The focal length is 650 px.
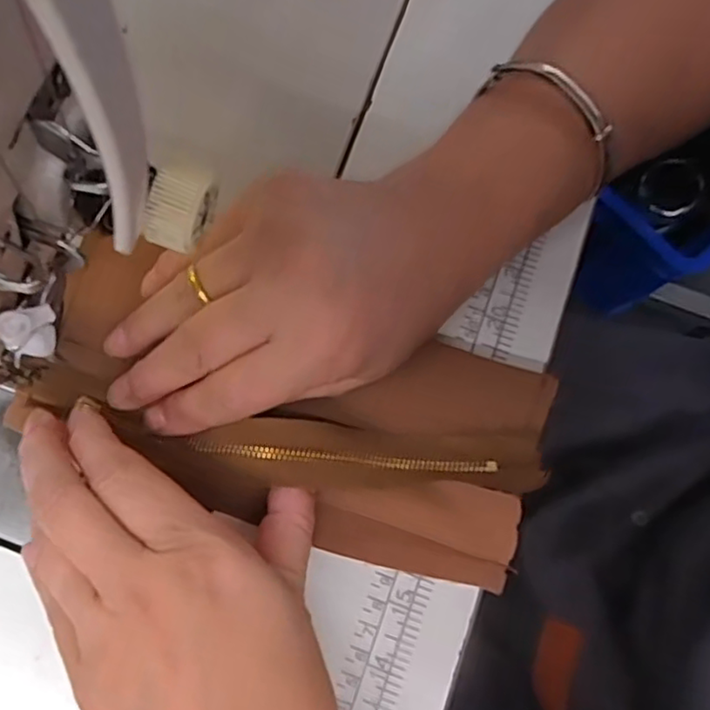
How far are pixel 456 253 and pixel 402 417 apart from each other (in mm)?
71

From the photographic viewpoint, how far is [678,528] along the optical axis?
0.403 meters

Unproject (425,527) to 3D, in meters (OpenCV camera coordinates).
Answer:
(0.026, 0.069, 0.258)

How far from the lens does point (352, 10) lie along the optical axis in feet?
1.076

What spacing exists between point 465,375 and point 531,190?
7.5 cm

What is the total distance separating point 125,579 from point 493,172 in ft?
0.633

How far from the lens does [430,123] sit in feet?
1.065

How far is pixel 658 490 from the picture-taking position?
1.368ft

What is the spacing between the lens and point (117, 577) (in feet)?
0.615

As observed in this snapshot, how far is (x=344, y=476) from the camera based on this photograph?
25.2 centimetres

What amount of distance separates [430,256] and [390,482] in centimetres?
8.6

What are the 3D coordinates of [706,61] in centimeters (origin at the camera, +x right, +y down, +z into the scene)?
(13.9, -11.7, 30.3)

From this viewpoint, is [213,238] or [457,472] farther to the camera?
[457,472]

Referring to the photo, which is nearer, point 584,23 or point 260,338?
point 260,338

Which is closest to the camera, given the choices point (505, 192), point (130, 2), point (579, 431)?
point (505, 192)

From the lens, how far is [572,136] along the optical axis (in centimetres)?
26.1

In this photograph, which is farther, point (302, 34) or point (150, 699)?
point (302, 34)

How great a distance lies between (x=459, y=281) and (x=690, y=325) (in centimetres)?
88.5

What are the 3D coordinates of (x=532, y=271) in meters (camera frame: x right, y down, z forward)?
(0.074, -0.034, 0.304)

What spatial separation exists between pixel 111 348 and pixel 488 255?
15.2 centimetres

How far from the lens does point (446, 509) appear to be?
25.7 cm

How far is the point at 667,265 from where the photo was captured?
31.64 inches

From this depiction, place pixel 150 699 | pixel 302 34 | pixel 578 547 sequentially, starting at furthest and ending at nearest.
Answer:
pixel 578 547
pixel 302 34
pixel 150 699
